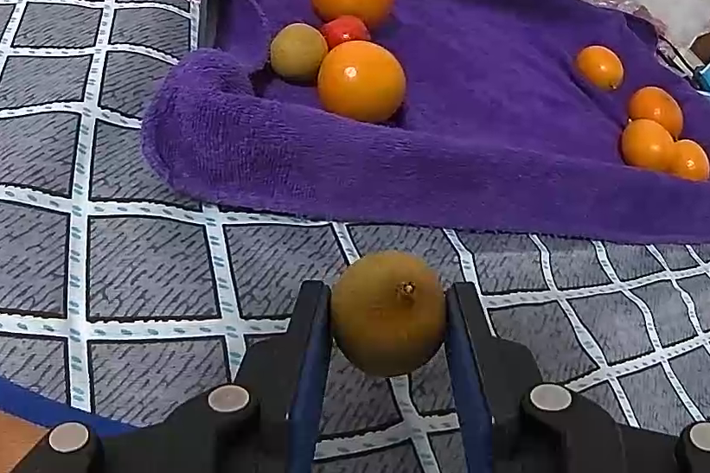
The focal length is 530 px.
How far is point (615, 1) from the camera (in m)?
0.45
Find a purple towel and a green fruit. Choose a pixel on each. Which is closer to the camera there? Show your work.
Purple towel: pixel (546, 172), depth ≈ 19.2 cm
Green fruit: pixel (387, 301), depth ≈ 10.7 cm
Comparison: 10.7 < 19.2
Closer: green fruit
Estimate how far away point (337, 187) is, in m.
0.17
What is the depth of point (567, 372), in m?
0.17
